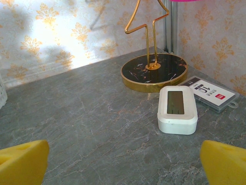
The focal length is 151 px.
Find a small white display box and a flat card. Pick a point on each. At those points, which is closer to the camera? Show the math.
Small white display box: at (177, 110), depth: about 22.1 cm
Flat card: at (210, 92), depth: about 26.0 cm
Depths: 22.1 < 26.0
Closer: small white display box
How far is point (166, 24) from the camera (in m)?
0.475
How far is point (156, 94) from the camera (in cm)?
30.0
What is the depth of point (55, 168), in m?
0.205
